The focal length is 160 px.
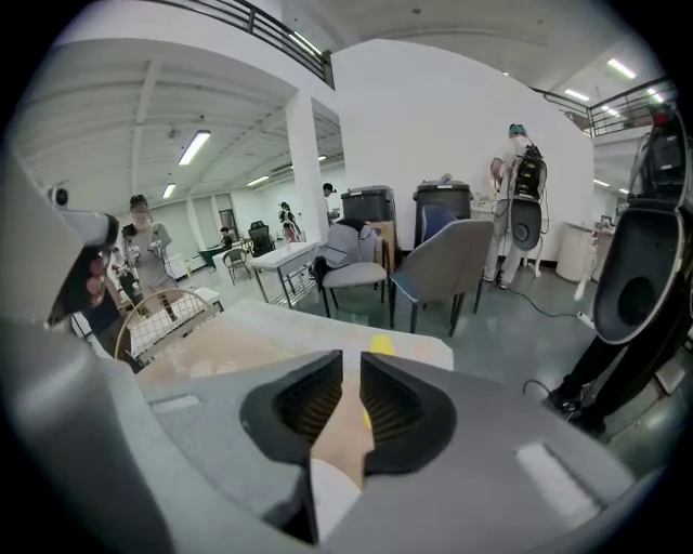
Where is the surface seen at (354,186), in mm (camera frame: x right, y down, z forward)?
(74, -1295, 2279)

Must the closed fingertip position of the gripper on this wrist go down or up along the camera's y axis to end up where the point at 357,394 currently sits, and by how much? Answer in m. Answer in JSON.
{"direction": "down", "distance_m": 0.128}

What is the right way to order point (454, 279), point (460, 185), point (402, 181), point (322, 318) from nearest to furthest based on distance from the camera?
point (322, 318)
point (454, 279)
point (460, 185)
point (402, 181)

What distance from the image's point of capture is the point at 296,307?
1664mm

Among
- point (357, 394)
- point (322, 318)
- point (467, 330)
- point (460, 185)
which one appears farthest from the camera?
point (460, 185)

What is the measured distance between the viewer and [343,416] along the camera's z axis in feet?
0.587

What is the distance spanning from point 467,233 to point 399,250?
5.094 feet

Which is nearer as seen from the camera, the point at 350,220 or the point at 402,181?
the point at 350,220

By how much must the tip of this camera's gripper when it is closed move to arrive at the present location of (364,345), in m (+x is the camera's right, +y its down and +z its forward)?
(0.035, 0.087, 0.186)

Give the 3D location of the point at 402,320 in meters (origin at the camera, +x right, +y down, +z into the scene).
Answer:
(0.419, 0.388, 1.227)

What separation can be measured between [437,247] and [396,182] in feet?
6.210

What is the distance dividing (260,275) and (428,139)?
3701mm

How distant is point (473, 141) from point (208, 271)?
6.611 meters

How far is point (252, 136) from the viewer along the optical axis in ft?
6.812

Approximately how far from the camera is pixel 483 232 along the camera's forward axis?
531 millimetres

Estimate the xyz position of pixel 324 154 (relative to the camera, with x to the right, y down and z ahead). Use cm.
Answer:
(-71.9, -335.1, 397.1)

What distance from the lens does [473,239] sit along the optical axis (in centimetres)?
54.4

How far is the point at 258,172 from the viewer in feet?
13.347

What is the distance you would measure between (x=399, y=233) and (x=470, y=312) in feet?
4.930

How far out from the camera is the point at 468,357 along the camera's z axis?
80.6 cm

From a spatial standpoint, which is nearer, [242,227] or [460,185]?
[460,185]

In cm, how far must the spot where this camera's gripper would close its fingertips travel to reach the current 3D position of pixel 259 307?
44.0

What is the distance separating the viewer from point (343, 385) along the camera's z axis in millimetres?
223

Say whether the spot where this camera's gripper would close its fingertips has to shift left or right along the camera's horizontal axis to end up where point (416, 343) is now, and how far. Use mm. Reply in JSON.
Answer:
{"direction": "right", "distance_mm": 131}

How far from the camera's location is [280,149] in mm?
3168

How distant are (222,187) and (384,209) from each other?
5.638m

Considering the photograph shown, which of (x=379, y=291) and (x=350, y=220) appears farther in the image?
(x=379, y=291)
